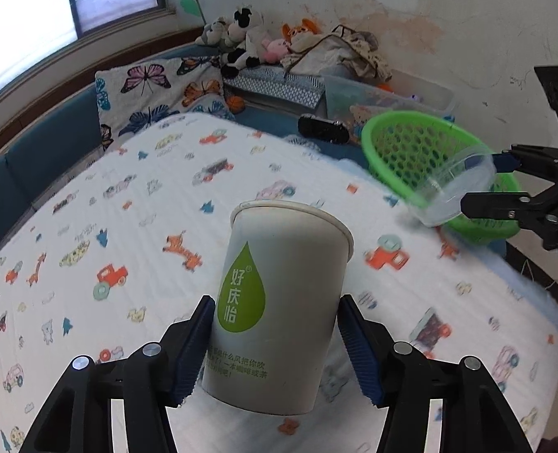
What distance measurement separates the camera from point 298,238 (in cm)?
9.6

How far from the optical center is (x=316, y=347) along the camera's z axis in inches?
3.60

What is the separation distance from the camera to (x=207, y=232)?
236 mm

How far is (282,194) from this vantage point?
265 mm

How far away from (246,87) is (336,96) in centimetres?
50.6

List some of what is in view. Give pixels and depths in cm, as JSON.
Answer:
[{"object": "butterfly pillow", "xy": [160, 91], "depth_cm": 86.4}, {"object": "white paper cup", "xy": [280, 306], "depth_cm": 8.9}, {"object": "stuffed toys", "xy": [242, 37], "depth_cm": 96.9}, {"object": "bed", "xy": [176, 203], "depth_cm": 26.7}]

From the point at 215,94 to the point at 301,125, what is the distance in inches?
18.08

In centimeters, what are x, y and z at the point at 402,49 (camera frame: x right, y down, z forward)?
(46.5, -67.0, 70.2)

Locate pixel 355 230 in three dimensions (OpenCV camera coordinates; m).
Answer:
(0.070, 0.003, 0.228)

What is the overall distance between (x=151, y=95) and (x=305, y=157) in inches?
35.31

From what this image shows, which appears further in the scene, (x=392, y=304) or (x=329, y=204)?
(x=329, y=204)

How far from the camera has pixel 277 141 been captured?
1.092ft

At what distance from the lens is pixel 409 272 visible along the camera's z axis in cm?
19.5

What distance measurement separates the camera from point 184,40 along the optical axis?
3.773 feet

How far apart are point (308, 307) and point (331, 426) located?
0.106m

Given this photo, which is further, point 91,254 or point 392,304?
point 91,254

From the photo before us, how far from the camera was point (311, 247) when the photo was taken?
9.6 centimetres

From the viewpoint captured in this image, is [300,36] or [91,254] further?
[300,36]
